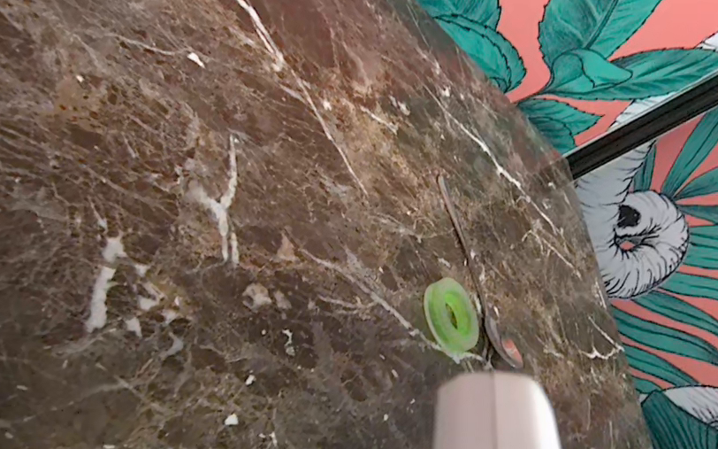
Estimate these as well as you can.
Find the depth of the surface at (132,97). (in cm)

29.7 cm

Of the surface at (85,199) and the surface at (244,139), which is a longer way from the camera?

The surface at (244,139)

what is distance between the surface at (244,139) and the surface at (679,76)
(in cm)

73.7 cm

The surface at (520,158) and the surface at (293,143): which of them is farther from the lens?

The surface at (520,158)

Distance of the surface at (364,366) from the lens? (in cm)

33.7 cm

